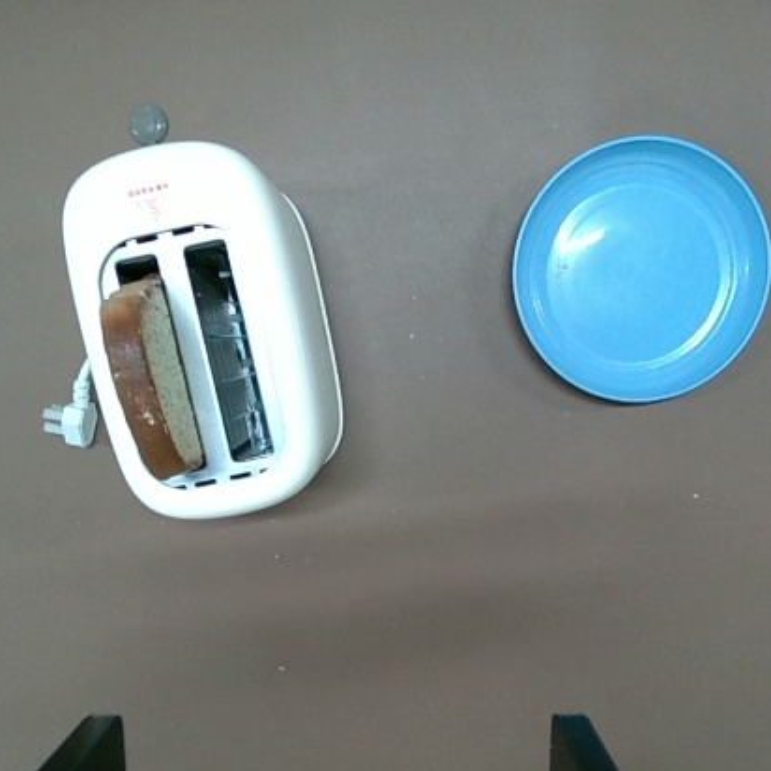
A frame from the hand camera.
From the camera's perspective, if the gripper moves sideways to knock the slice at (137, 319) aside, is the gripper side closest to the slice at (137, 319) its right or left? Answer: left
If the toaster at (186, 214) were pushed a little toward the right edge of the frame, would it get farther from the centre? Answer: no
